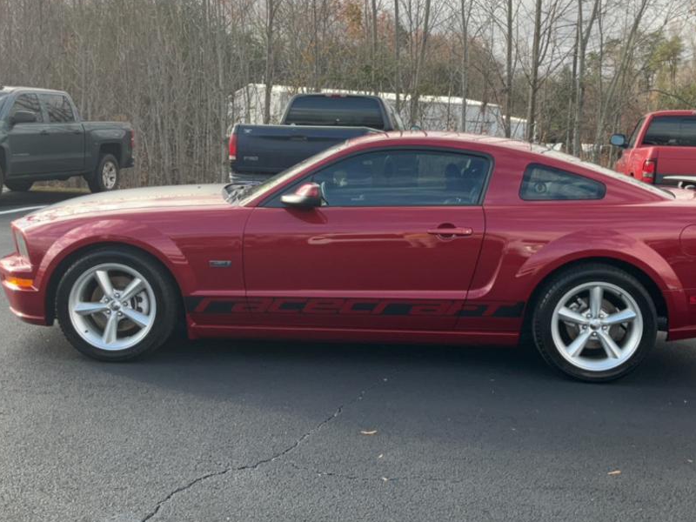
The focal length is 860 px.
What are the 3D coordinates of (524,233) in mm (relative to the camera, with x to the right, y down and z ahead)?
(1034, -161, 5035)

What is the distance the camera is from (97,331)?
535cm

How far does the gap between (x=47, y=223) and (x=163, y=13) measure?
44.0 ft

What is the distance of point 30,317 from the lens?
5.38 m

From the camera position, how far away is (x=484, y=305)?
508 centimetres

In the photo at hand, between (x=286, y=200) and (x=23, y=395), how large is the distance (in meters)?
1.80

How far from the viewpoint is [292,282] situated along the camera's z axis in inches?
203

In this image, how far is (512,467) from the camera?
3.86 m

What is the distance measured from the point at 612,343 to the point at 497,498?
183 centimetres

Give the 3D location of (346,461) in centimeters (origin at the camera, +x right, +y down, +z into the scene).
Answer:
(-1, 90, 391)

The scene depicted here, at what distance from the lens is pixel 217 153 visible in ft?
58.1

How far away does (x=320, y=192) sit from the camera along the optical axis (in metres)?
5.12

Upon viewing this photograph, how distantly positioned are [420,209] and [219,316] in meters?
1.37

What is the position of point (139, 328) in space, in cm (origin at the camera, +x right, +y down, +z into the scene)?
(-128, 41, 536)

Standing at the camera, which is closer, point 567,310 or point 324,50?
point 567,310

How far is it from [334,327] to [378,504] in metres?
1.83

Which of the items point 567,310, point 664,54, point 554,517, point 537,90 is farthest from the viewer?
point 664,54

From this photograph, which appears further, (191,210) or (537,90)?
(537,90)

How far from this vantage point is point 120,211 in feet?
17.5

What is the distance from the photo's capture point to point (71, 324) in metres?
5.28

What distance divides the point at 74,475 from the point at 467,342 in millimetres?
2450

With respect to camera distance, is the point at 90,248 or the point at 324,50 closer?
the point at 90,248

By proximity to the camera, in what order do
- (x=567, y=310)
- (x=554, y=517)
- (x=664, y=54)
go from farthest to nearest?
(x=664, y=54) > (x=567, y=310) > (x=554, y=517)
